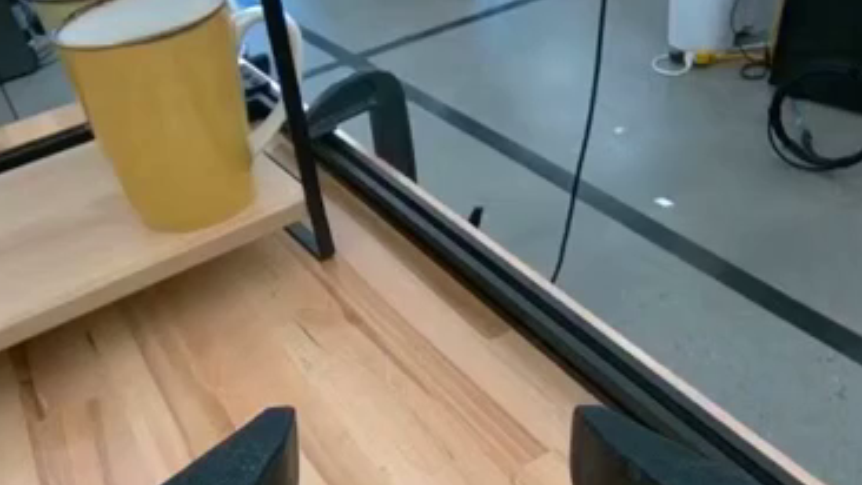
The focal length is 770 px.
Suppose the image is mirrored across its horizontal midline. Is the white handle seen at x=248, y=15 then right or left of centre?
left
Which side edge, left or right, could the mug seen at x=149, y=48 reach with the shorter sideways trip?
left
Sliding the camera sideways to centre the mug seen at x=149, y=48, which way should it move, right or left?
left
